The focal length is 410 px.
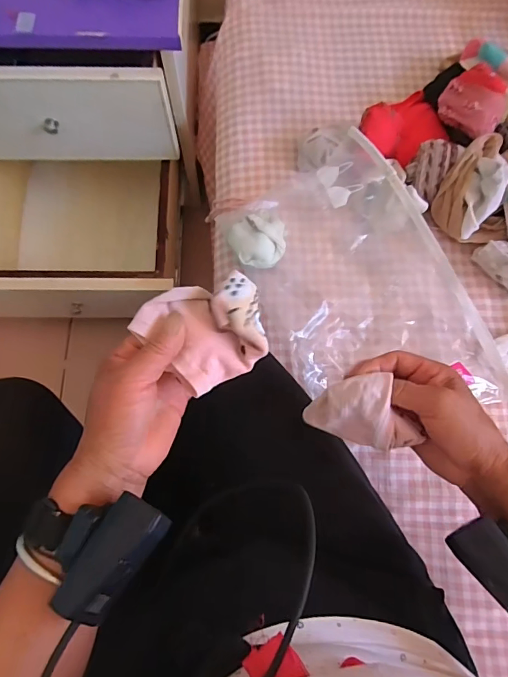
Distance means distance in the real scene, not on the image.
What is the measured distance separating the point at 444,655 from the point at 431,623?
0.124 feet

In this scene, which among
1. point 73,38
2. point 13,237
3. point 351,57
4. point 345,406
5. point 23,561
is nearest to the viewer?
point 23,561

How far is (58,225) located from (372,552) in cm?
78.2

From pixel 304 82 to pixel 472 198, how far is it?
0.31 meters

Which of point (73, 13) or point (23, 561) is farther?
point (73, 13)

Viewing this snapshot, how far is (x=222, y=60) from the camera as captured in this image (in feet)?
2.12

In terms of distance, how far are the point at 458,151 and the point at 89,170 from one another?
664 millimetres

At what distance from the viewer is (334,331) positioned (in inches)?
20.83

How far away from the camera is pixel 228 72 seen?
24.94 inches

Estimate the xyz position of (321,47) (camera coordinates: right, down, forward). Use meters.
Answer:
(0.103, -0.446, 0.630)

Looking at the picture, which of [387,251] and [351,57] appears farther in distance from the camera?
[351,57]

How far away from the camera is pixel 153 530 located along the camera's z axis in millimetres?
246

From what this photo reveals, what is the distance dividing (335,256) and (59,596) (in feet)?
1.53

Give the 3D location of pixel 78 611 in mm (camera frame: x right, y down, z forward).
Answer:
(-96, 151, 226)

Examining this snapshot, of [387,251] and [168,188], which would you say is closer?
[387,251]

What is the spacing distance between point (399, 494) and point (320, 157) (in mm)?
447

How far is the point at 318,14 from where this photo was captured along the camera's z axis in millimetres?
643

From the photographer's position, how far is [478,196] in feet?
1.65

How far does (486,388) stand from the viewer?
471mm

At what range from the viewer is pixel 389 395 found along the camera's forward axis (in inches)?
12.88

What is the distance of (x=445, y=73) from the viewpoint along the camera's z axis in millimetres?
581

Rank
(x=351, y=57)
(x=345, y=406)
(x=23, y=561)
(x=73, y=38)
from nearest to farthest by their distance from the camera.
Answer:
1. (x=23, y=561)
2. (x=345, y=406)
3. (x=73, y=38)
4. (x=351, y=57)

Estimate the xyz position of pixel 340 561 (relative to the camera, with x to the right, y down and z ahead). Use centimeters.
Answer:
(7.8, 20.1, 37.1)
